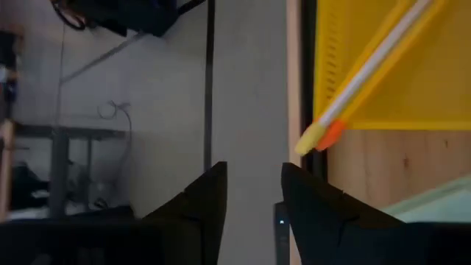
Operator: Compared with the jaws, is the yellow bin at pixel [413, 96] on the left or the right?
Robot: I'd say right.
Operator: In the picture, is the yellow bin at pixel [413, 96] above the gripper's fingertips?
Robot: Yes.
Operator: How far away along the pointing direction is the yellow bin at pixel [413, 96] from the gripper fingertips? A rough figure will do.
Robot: 8 cm along the approach axis.
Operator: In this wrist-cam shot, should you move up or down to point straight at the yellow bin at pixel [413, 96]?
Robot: Up in the wrist-cam view.
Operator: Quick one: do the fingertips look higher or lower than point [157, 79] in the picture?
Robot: In the picture, the fingertips appear lower than point [157, 79].
